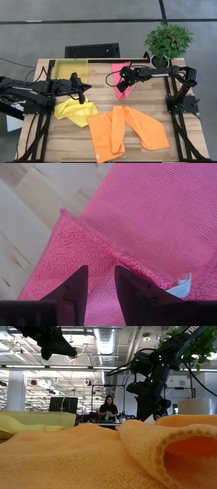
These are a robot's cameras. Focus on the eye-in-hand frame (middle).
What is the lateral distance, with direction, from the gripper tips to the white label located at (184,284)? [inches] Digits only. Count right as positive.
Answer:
+2.7
